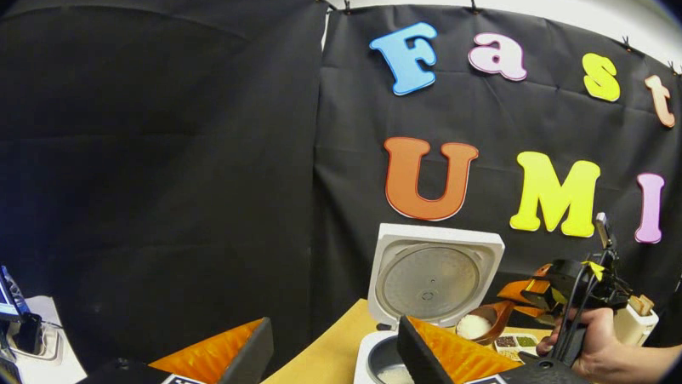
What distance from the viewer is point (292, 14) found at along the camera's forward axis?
78.0 centimetres

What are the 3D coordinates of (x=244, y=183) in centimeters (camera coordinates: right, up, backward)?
(-27.5, 2.9, -74.1)

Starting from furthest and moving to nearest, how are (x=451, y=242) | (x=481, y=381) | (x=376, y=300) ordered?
(x=376, y=300)
(x=451, y=242)
(x=481, y=381)

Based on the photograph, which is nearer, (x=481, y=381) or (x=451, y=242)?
(x=481, y=381)

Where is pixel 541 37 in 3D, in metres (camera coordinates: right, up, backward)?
(0.748, 0.676, -0.646)

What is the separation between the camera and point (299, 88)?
0.862 meters

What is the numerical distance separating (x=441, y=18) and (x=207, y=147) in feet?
3.220

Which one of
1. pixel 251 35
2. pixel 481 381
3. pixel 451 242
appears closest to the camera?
pixel 481 381

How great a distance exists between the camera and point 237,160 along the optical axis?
0.717 meters

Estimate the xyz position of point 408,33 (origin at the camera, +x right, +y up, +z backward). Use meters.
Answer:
(0.252, 0.688, -0.848)

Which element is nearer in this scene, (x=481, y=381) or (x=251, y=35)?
(x=481, y=381)

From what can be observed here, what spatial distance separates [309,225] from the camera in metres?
0.942

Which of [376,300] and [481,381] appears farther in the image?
[376,300]

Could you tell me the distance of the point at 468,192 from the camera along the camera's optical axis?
798 millimetres

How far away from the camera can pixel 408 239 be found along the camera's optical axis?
0.406m

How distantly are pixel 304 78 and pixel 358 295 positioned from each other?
901 mm

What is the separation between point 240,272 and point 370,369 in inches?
21.23

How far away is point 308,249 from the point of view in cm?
94.4

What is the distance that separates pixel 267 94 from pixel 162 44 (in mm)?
377

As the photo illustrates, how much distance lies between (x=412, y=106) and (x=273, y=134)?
47.6 cm

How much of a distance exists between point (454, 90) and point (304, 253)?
0.830 metres

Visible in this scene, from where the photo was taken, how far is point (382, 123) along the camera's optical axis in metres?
0.906

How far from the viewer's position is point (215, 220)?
2.223 ft
